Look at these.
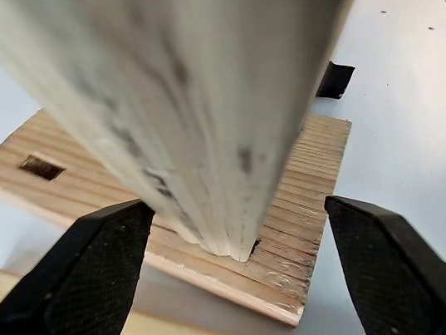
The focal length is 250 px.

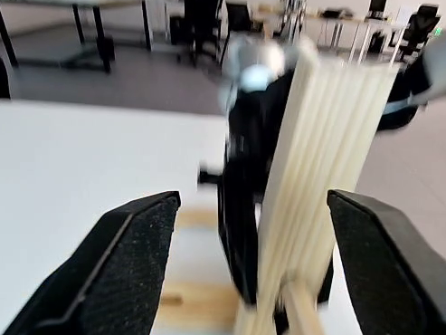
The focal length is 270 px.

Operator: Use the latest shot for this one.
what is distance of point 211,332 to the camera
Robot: 9.0 inches
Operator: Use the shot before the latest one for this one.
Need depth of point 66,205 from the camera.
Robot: 5.3 inches
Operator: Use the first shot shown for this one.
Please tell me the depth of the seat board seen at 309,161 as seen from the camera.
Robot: 6.0 inches
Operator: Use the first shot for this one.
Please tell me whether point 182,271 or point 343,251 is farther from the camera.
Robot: point 182,271
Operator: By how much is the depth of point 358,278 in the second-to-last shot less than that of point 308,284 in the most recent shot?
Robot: 2.8 inches
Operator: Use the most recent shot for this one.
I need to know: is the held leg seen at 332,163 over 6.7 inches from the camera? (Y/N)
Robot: N
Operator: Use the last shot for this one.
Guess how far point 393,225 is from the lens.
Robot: 2.5 inches
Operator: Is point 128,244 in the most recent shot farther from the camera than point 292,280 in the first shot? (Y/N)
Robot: N
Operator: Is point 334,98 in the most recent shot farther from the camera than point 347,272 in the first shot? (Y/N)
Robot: Y
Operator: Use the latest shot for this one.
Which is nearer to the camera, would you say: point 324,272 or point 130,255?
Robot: point 130,255
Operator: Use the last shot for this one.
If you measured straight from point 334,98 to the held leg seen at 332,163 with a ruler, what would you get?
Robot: 1.1 inches
